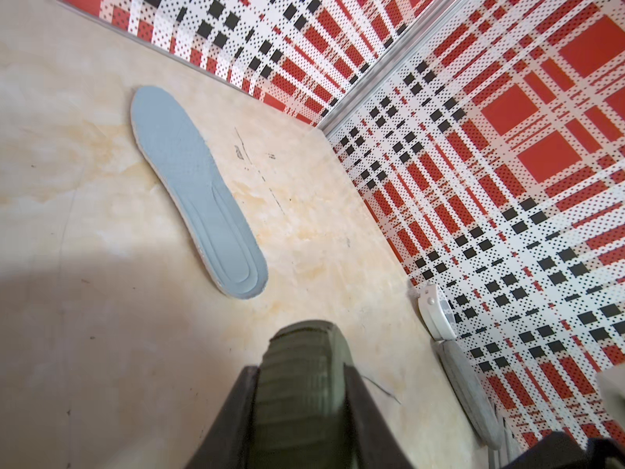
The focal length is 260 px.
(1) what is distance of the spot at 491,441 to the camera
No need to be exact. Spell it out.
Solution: eighteen inches
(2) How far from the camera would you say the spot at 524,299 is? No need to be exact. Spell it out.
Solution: twenty-two inches
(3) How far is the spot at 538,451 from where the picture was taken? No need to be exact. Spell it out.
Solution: seven inches
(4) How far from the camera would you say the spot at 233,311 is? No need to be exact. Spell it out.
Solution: nine inches
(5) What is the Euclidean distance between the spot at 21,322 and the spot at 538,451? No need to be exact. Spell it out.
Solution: twelve inches
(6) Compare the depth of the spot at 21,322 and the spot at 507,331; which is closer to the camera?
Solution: the spot at 21,322
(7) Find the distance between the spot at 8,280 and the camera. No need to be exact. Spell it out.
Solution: five inches
